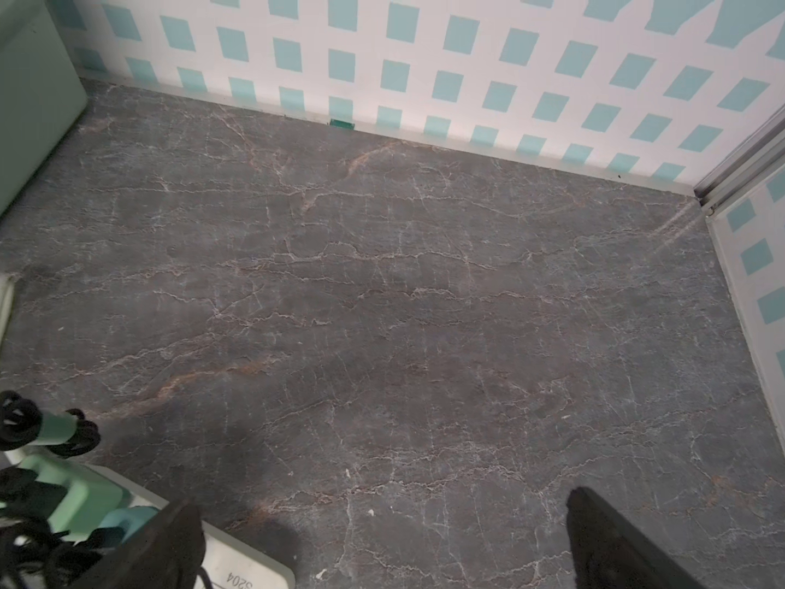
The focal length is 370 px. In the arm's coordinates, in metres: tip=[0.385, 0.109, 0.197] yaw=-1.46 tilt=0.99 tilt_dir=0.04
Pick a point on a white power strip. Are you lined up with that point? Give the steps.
White power strip: at (252, 581)
Where the gripper would land if it went straight down: (351, 536)
Offset right in the image ≈ -0.058 m
Offset up in the image ≈ -0.023 m
Image right, in the arm's axes = (cos(yaw), sin(yaw)) = (cos(-1.46), sin(-1.46)) = (0.111, -0.994)
Image up, in the arm's axes = (-sin(yaw), cos(yaw)) = (0.994, 0.111)
Move = offset right * image right + offset up * image up = -0.058 * (0.111, -0.994) + (-0.023) * (0.994, 0.111) = (-0.029, 0.055) m
New position = tip + move = (0.385, 0.109) + (-0.029, 0.055) = (0.356, 0.164) m
Length of the move = sqrt((-0.029)^2 + 0.055^2) = 0.062 m
Lined up (within 0.02 m)? 0.062 >= 0.02, so no
